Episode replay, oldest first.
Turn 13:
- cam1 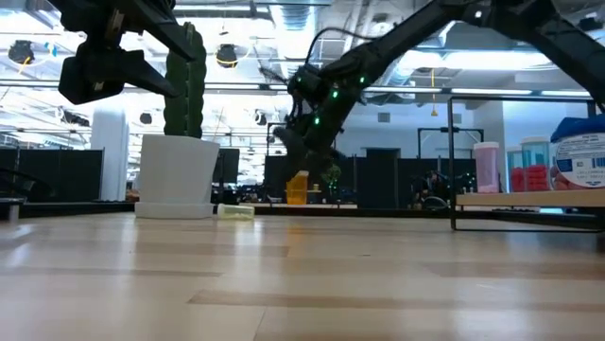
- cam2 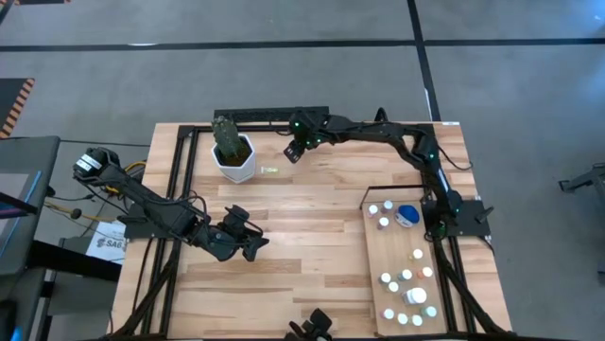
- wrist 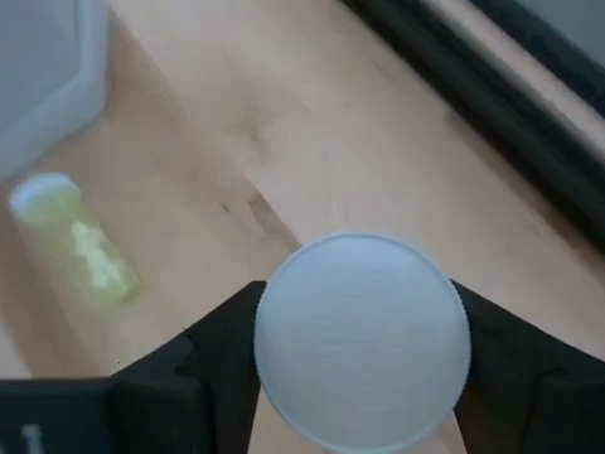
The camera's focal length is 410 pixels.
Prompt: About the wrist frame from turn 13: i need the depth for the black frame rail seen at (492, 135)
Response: Roughly 18cm.

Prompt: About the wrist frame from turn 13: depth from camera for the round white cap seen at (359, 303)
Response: Roughly 9cm.

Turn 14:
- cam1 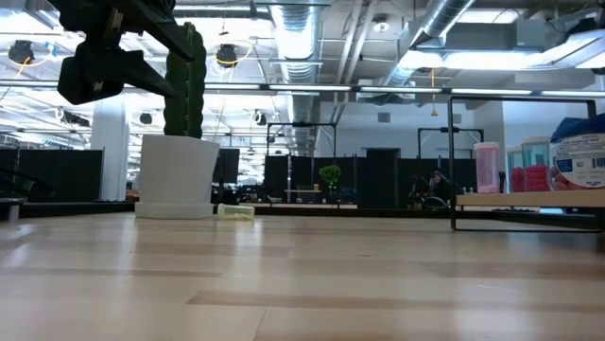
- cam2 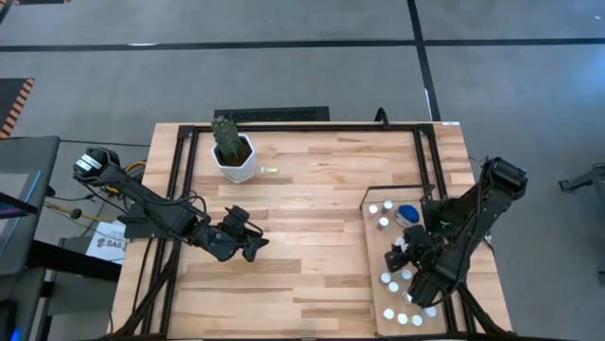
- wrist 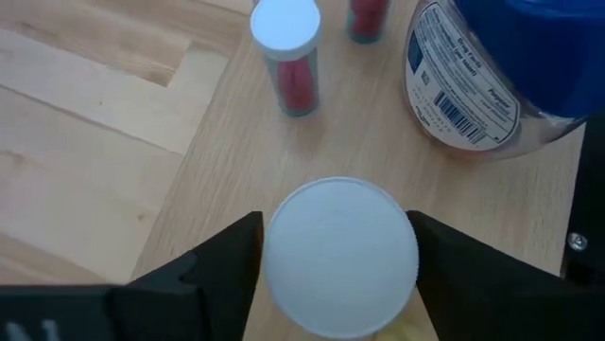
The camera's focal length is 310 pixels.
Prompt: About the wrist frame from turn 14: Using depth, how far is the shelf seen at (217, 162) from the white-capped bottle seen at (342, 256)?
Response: Roughly 11cm.

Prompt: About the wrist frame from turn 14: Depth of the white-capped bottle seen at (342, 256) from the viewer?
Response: Roughly 8cm.

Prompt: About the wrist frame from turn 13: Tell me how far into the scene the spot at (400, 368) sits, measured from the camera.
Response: Roughly 8cm.

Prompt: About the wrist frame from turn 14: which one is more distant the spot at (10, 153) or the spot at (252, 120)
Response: The spot at (10, 153).

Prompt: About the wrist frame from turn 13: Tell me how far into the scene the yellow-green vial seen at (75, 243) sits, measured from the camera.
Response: Roughly 20cm.

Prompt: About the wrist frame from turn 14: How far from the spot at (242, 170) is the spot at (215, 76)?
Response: Roughly 10cm.

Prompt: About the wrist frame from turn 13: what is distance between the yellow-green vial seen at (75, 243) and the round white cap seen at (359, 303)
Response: Roughly 16cm.

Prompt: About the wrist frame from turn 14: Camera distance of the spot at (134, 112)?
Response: Roughly 23cm.

